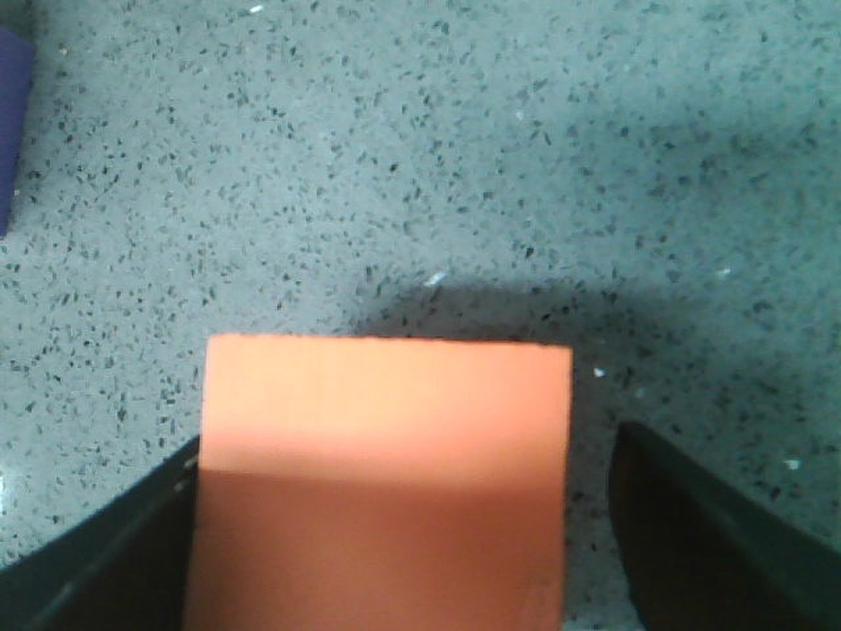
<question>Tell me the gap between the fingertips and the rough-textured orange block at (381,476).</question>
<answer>20 millimeters</answer>
